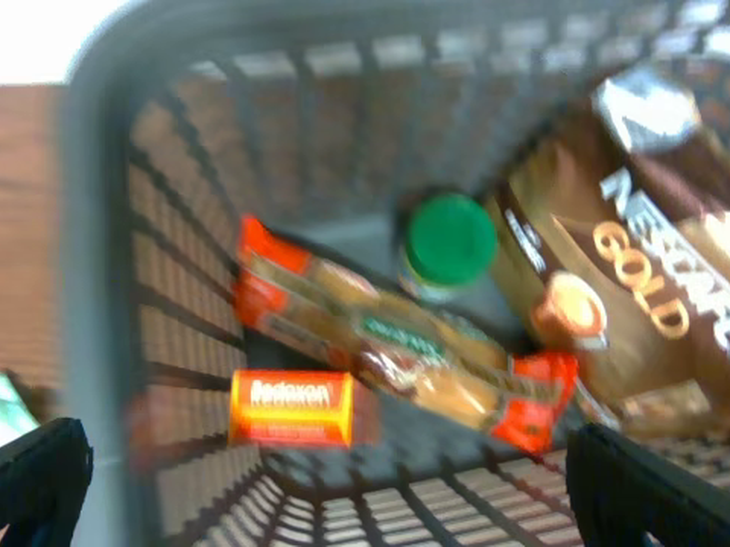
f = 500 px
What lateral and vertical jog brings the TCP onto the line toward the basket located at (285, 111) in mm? Just 25 mm left and 30 mm up.
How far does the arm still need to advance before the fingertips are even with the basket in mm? 232 mm more.
